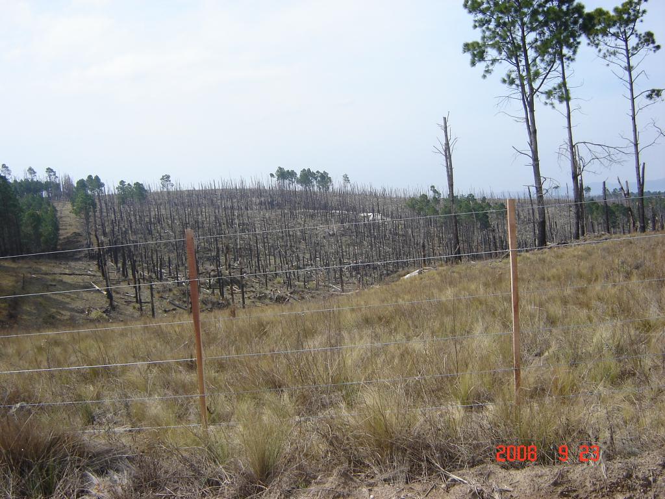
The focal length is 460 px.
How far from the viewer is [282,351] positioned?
446cm

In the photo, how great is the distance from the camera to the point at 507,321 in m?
5.77

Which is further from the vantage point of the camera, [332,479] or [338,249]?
[338,249]

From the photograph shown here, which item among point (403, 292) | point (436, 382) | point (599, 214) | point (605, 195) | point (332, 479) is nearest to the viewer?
point (332, 479)

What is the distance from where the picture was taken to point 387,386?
4.02 meters

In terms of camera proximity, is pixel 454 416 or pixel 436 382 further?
pixel 436 382

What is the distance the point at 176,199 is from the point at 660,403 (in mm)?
63161

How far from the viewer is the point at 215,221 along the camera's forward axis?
47562 mm

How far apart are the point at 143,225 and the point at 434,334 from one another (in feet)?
147

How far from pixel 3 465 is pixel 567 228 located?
220 feet

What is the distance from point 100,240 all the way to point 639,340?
143 feet

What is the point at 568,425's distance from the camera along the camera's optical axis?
3172mm

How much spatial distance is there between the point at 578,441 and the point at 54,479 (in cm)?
357

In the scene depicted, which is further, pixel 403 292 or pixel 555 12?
pixel 555 12

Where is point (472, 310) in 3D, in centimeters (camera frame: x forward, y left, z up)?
(642, -194, -85)

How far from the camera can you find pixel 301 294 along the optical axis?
35.9 meters

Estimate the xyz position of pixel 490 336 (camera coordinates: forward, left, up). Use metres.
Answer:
(5.14, -1.75, -0.96)

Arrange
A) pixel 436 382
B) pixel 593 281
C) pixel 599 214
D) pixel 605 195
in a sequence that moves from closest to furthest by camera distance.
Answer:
1. pixel 436 382
2. pixel 593 281
3. pixel 605 195
4. pixel 599 214

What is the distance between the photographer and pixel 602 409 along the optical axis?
352cm

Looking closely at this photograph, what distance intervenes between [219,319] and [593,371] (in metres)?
4.52

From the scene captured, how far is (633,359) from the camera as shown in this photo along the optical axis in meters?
4.32

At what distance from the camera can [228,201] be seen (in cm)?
6359

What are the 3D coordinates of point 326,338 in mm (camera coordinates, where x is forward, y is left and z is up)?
(5418, 64, -1036)
